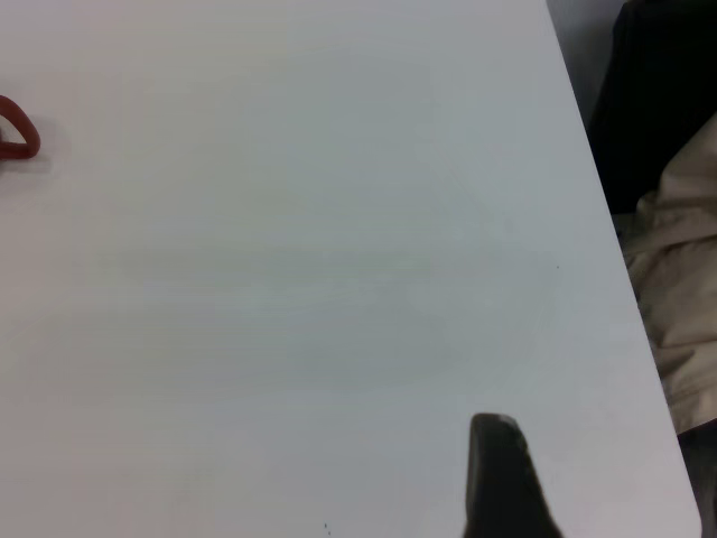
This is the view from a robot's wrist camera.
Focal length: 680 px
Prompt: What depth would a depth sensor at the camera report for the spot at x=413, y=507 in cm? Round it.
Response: 43 cm.

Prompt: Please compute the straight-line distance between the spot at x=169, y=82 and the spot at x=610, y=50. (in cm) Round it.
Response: 65 cm.

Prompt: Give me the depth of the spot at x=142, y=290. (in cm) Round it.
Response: 48 cm.

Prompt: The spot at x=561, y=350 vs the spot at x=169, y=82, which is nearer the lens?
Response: The spot at x=561, y=350.

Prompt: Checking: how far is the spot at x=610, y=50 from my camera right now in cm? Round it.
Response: 96 cm.

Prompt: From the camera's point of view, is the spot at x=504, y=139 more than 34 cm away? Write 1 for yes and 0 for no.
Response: 1

